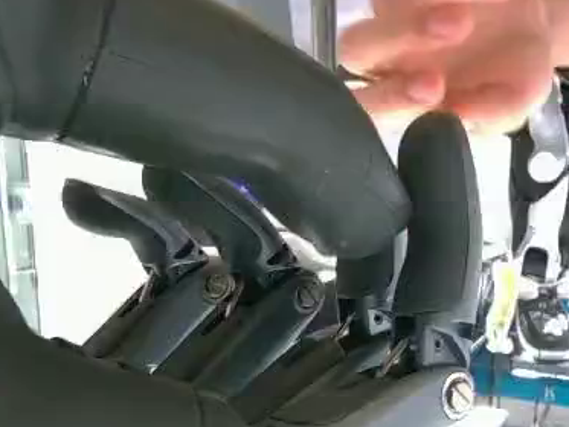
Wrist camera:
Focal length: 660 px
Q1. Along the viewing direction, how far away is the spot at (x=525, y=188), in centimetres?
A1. 179.6 cm

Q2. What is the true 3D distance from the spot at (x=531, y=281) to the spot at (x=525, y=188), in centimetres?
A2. 31.2 cm

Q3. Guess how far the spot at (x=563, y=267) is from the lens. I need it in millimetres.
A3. 1816 mm

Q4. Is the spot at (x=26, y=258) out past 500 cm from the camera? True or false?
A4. False

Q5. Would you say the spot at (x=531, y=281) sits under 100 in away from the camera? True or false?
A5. True

